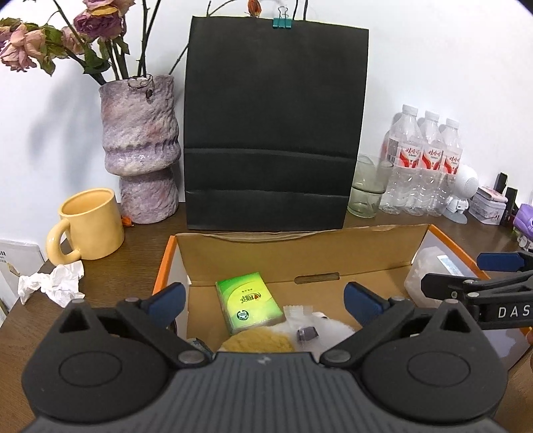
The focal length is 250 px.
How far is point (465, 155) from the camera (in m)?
0.458
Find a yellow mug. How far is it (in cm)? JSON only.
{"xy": [88, 225], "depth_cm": 27.1}
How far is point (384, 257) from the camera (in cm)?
30.0
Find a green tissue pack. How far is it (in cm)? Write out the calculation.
Pixel: (251, 301)
Edges: (222, 308), (272, 296)
Span in pixels = √((272 - 222)² + (308 - 296)²) = 51 px
Actual span ≈ 5.1 cm
Depth = focal length · actual span / span in pixels = 250 · 5.1 / 51 = 25.0 cm
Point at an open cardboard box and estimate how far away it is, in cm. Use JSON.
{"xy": [300, 256], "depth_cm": 27.5}
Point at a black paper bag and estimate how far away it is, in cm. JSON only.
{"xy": [273, 130], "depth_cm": 32.6}
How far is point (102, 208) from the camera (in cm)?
28.4
